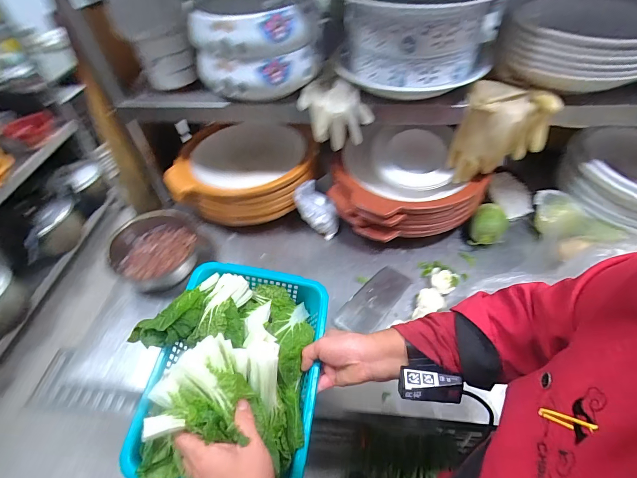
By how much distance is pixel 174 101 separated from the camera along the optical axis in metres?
0.727

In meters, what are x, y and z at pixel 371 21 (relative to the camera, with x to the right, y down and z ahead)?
(0.089, -0.369, 0.562)

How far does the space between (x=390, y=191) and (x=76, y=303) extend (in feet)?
5.884

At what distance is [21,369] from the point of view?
1417mm

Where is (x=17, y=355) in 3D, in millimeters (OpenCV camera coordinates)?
(-1344, 522, 1430)

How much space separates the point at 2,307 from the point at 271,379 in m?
1.688

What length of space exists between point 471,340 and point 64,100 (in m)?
2.100

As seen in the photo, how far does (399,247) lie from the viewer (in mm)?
844

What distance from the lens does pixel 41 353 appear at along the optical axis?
59.35 inches

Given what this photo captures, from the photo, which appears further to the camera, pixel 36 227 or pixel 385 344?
pixel 36 227

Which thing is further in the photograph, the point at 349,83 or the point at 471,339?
the point at 349,83

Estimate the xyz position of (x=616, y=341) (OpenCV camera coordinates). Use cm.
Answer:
(19.5, 6.7, 21.4)

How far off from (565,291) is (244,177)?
0.727 metres

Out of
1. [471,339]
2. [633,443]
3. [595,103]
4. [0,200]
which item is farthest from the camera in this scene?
[0,200]

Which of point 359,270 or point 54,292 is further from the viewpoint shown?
point 54,292

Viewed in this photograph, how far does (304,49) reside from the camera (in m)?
0.641

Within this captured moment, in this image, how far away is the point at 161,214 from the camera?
0.817m

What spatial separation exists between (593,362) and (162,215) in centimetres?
84.4

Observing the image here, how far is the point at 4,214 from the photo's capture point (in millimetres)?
1476

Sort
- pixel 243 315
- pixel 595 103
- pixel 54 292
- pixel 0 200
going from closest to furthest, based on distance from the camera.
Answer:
pixel 243 315 < pixel 595 103 < pixel 0 200 < pixel 54 292

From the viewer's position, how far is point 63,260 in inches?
66.59

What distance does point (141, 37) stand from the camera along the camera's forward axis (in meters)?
0.663

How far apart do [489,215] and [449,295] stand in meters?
0.239
